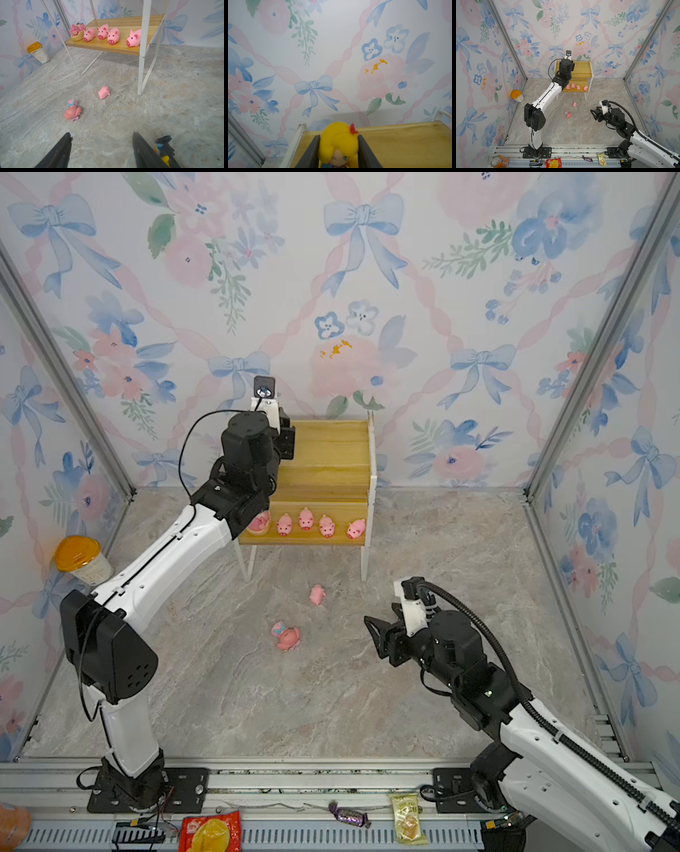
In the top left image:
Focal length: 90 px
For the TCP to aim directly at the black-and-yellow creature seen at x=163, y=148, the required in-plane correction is twelve centimetres right and ten centimetres down.
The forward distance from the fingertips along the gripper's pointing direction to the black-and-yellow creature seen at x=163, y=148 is five centimetres.
